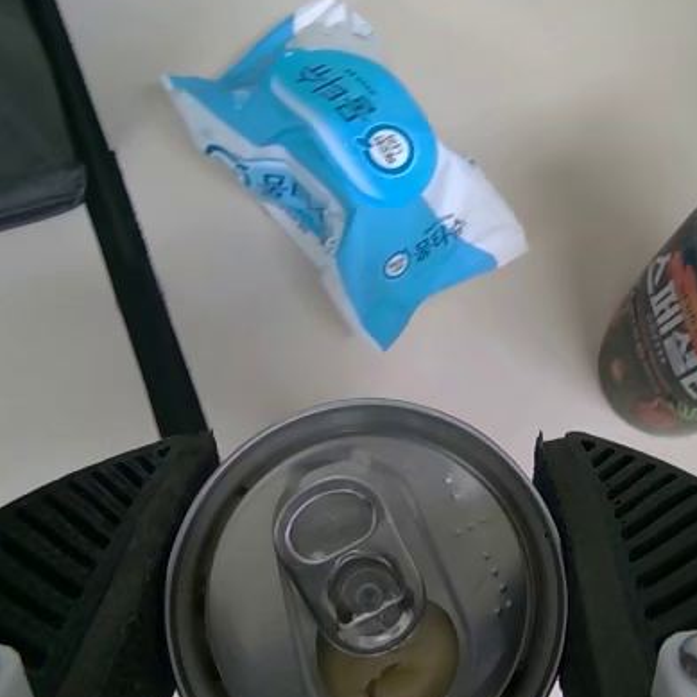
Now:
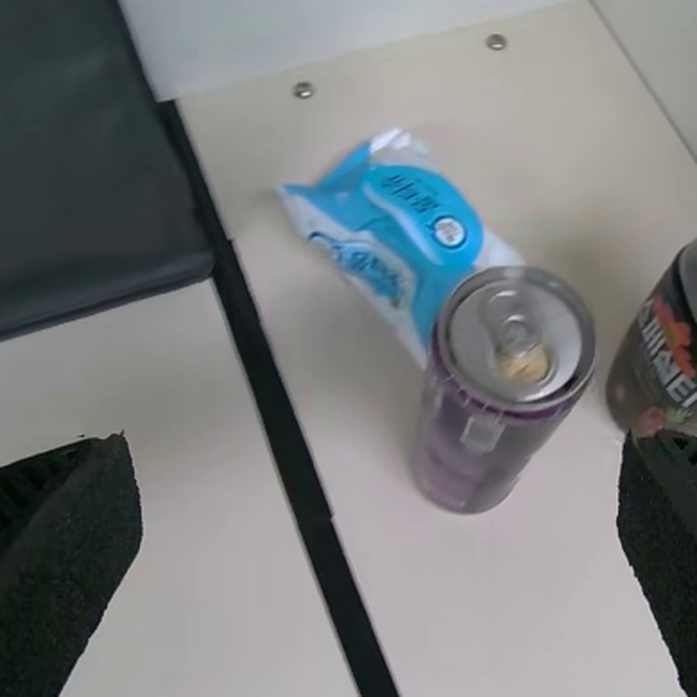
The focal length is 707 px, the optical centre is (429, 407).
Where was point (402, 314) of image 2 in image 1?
[329, 260]
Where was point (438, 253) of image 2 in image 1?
[372, 180]
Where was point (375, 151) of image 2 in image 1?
[299, 29]
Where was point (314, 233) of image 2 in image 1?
[211, 147]
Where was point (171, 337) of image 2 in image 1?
[30, 285]
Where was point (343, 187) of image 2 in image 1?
[246, 82]
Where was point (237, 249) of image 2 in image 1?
[120, 164]
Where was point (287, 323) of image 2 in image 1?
[184, 266]
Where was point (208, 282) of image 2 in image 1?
[81, 209]
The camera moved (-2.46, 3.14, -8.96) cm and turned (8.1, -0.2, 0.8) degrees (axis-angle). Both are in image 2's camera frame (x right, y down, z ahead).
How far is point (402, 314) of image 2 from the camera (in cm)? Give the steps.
Same point in image 1: (329, 260)
Lens distortion: small
Corrected for the turn = (329, 260) rotated by (-8.1, 0.2, -0.8) degrees = (332, 363)
Disparity in x = 332 - 402 = -70 px
Pixels from centre = 332 - 429 = -97 px
Depth = (focal length * move right - pixels from centre * move ahead) / disparity = (707 * (-2.46) - (-97) * (-8.96)) / (-70) = (-1739.22 - 869.12) / (-70) = -2608.34 / (-70) = 37.3 cm
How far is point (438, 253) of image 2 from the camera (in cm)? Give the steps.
Same point in image 1: (372, 180)
Lens distortion: small
Corrected for the turn = (372, 180) rotated by (-8.1, 0.2, -0.8) degrees = (374, 287)
Disparity in x = 374 - 438 = -64 px
Pixels from centre = 374 - 429 = -55 px
Depth = (focal length * move right - pixels from centre * move ahead) / disparity = (707 * (-2.46) - (-55) * (-8.96)) / (-64) = (-1739.22 - 492.8) / (-64) = -2232.02 / (-64) = 34.9 cm
